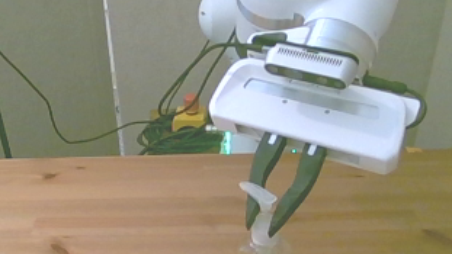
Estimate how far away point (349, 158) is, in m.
0.572
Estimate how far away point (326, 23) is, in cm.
57.7
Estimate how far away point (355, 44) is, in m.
0.568
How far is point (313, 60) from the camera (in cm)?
57.4
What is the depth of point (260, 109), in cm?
58.8
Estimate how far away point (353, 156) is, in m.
0.571
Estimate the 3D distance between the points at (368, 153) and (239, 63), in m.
0.169
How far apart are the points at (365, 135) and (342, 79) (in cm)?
6.9
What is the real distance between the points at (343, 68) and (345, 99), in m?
0.030
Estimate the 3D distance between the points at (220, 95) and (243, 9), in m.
0.111
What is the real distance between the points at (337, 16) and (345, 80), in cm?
6.5
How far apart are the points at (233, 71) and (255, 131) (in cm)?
6.8
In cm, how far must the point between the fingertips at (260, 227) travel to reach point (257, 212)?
1.5
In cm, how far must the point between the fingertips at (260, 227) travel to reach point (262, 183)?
4.3
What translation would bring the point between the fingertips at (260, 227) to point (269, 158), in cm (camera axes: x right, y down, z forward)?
1.1, -6.8, 1.4
